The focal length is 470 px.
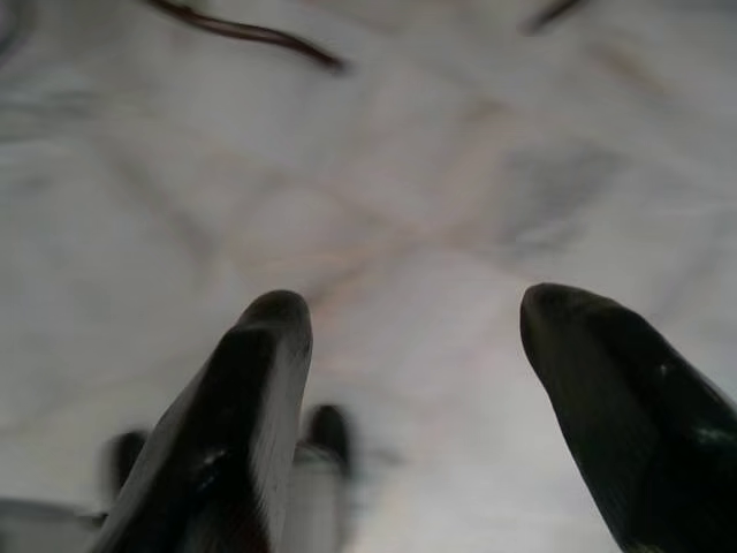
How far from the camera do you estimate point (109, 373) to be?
76.9 centimetres

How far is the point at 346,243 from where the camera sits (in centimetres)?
77.6

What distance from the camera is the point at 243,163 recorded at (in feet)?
2.630

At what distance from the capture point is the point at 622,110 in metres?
0.808

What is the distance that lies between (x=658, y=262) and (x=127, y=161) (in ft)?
3.063

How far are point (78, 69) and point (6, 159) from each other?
0.206 metres

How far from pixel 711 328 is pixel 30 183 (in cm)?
120.1

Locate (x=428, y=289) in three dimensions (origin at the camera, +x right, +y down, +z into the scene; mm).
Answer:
(96, 25, 761)

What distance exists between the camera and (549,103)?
2.653 ft

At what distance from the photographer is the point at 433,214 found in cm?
78.3

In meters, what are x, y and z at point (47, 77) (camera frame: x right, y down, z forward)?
(-0.589, -0.359, 0.840)

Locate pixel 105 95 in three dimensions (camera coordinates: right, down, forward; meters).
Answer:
(-0.478, -0.324, 0.830)

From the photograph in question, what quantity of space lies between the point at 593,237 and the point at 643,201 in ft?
0.363

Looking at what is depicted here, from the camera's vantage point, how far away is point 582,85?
2.669 feet

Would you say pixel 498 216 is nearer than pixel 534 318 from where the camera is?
No

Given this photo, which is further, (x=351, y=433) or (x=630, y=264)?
(x=630, y=264)

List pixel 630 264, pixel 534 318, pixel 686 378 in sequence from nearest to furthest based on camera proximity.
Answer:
pixel 686 378 → pixel 534 318 → pixel 630 264

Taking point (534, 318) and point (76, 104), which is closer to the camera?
point (534, 318)

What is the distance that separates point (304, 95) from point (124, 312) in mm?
487

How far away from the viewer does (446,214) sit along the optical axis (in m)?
0.783

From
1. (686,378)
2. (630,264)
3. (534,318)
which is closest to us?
(686,378)

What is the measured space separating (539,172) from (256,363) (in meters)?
0.810

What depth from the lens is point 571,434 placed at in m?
0.083
